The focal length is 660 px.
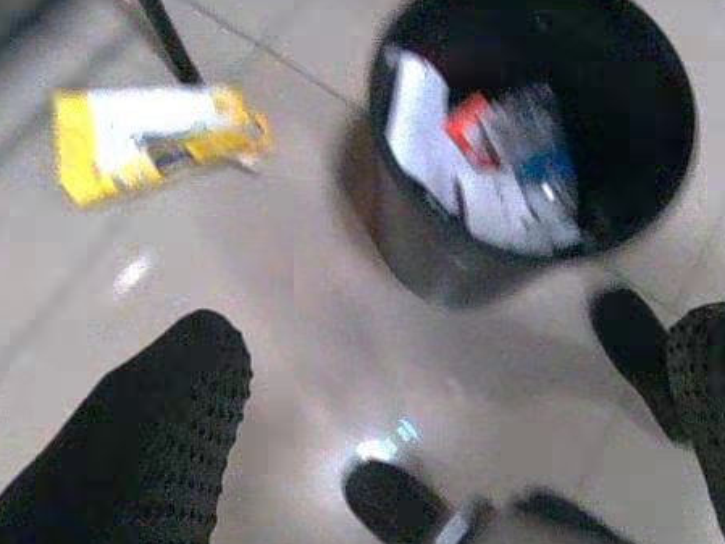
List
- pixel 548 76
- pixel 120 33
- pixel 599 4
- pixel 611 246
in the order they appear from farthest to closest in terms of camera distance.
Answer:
1. pixel 120 33
2. pixel 548 76
3. pixel 599 4
4. pixel 611 246

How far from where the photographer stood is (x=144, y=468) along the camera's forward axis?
6.7cm

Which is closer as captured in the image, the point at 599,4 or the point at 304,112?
the point at 599,4

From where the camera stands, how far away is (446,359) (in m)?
0.679

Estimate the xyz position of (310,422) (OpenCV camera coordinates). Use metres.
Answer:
(-0.051, 0.150, 0.657)

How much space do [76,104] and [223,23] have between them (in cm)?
18.2

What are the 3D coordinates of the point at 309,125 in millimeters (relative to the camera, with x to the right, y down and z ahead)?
(-57, -160, 729)

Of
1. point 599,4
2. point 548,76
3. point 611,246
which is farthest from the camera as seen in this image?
point 548,76

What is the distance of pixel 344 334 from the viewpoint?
2.224 feet

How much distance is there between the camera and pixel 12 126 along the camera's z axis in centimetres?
70.2

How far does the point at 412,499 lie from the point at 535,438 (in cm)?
14.6

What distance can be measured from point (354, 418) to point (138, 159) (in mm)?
340

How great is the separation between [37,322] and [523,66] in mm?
534

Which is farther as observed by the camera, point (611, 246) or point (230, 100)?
point (230, 100)

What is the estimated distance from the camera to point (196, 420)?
3.13 inches

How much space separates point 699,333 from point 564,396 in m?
0.618

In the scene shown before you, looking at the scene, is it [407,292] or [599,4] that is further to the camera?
[407,292]

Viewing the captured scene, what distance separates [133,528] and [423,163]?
523mm

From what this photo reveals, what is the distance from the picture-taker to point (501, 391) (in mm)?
674

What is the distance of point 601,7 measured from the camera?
1.743 feet

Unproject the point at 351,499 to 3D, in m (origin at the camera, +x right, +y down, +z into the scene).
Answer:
(-0.010, 0.222, 0.636)

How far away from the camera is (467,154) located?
0.641m

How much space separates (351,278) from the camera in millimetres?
691
